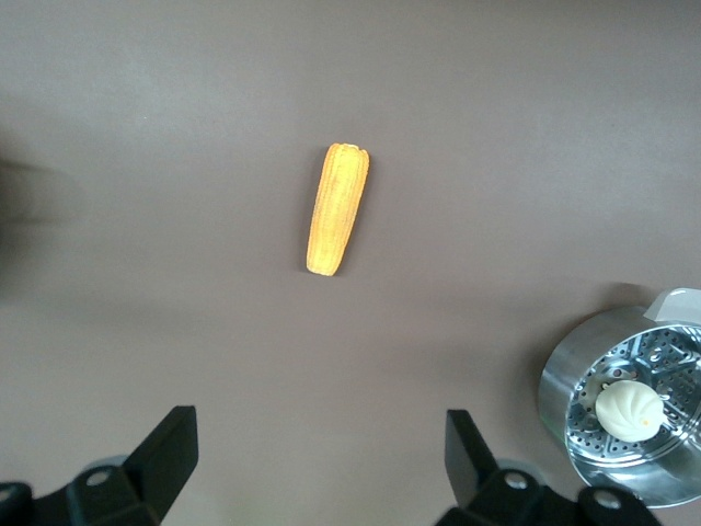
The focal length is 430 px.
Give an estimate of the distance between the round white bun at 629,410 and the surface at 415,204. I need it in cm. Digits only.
37.9
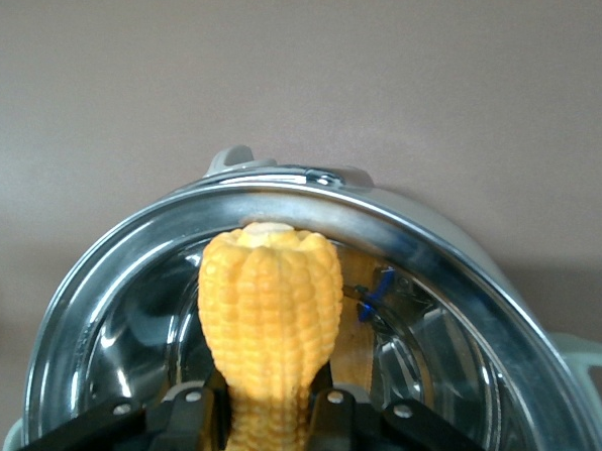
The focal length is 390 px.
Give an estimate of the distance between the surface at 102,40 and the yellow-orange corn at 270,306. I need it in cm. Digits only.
31.0
